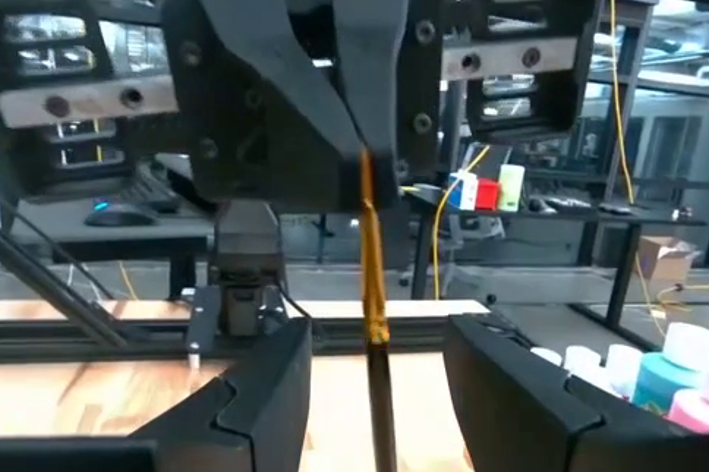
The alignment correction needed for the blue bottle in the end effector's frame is 206 millimetres to the right and 123 millimetres down.
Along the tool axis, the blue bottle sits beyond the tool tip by 164 millimetres.
